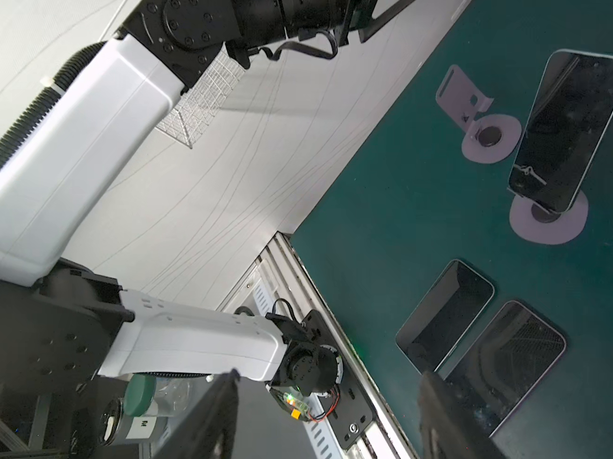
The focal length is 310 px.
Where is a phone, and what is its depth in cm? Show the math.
Location: (450, 308)
Opposite edges: (410, 360), (476, 272)
Span in the image = √((476 − 410)² + (360 − 272)²) = 110 px
Physical span ≈ 14.7 cm
Distance from the camera = focal length × physical span / span in the image = 310 × 14.7 / 110 = 41.4 cm
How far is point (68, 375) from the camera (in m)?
0.23
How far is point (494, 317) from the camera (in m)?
0.40
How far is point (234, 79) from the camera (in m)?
0.54
